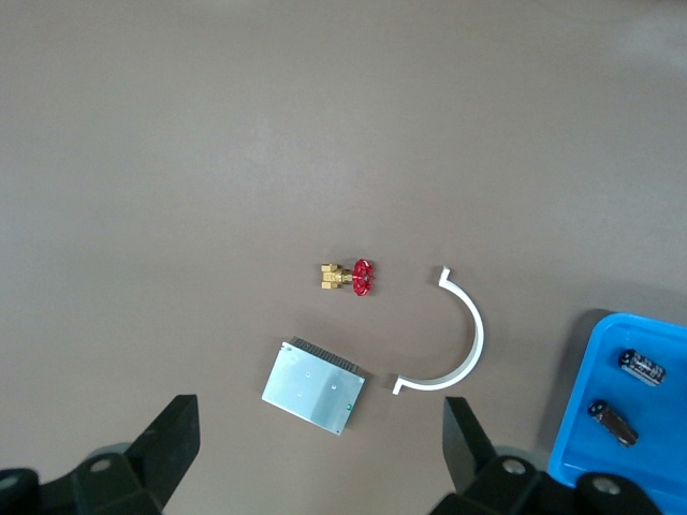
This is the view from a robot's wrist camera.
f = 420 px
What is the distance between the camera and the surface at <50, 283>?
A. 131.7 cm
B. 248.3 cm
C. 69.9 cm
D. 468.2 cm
C. 69.9 cm
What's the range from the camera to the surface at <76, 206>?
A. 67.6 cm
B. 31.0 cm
A. 67.6 cm
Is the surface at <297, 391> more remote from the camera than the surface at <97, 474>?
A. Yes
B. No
A. Yes
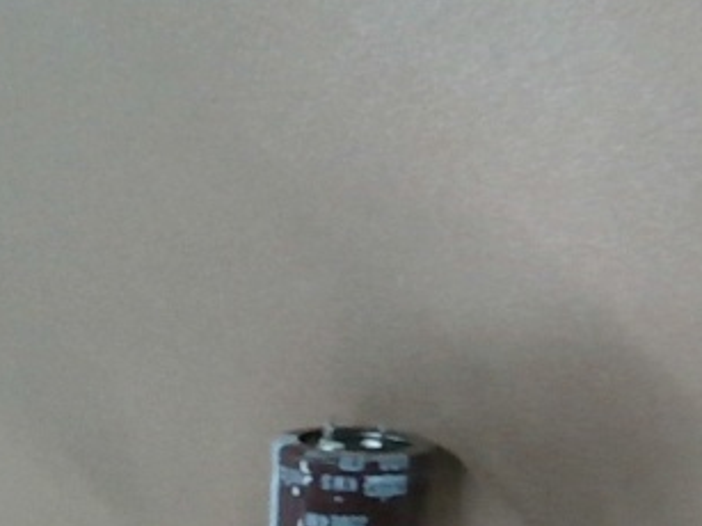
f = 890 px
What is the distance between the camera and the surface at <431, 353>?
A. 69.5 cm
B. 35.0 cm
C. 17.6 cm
C. 17.6 cm
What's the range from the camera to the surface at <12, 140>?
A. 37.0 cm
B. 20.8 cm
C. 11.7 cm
B. 20.8 cm
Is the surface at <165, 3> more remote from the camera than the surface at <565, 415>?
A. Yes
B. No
A. Yes
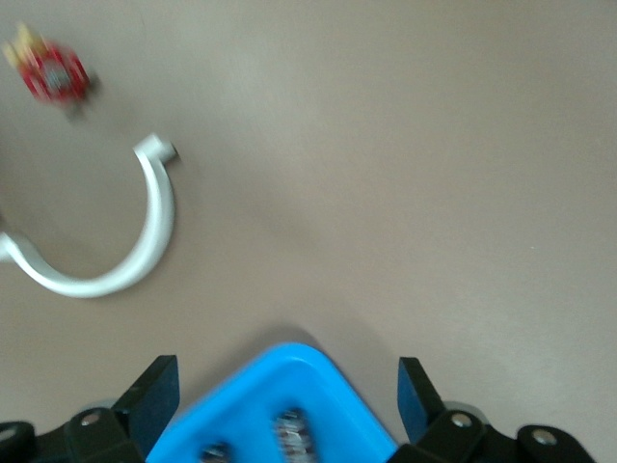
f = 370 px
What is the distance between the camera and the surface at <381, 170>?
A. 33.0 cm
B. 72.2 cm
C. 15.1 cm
A. 33.0 cm
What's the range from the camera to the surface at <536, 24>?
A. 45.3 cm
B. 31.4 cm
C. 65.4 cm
B. 31.4 cm
